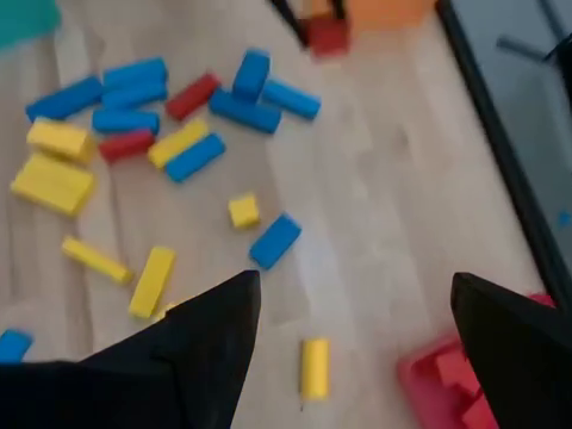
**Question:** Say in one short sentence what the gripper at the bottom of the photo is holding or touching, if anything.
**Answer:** The gripper isn't holding anything.

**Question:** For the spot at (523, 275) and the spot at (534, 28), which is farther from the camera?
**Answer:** spot at (534, 28)

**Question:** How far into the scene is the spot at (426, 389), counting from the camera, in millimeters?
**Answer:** 420

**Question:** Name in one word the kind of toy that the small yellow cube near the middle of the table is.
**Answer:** Block

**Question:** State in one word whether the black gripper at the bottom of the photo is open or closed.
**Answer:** Open

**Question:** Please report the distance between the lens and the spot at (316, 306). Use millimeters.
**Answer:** 454

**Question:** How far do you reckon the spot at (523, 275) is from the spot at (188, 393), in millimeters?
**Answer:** 521

